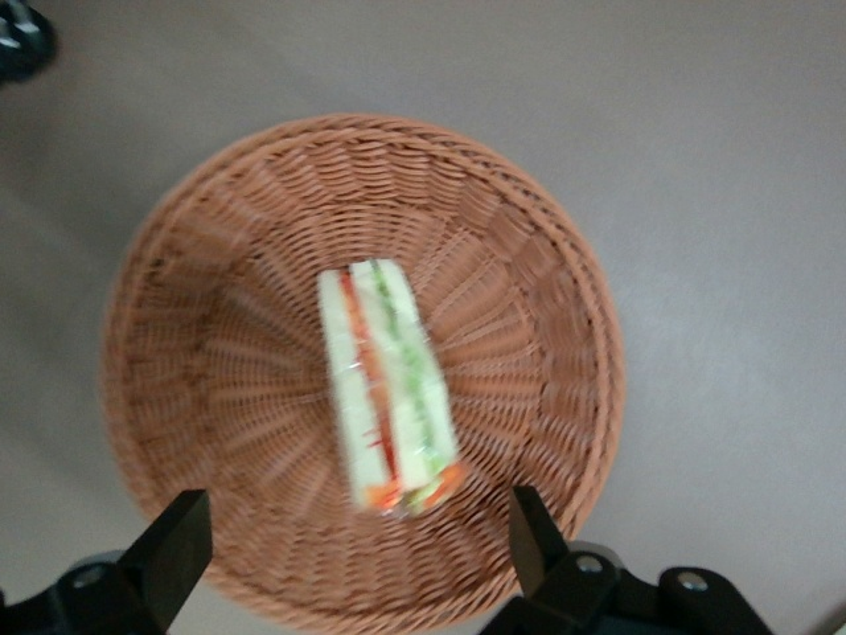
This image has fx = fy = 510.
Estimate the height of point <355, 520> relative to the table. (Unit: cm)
Its height is 1.6 centimetres.
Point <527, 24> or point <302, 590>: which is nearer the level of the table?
It's point <527, 24>.
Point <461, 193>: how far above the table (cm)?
It's 3.3 centimetres up.
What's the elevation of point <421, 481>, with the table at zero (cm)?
It's 13.1 centimetres up.
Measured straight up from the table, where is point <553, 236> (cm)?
It's 5.4 centimetres up.
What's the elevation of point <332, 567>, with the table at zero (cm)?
Its height is 3.4 centimetres.
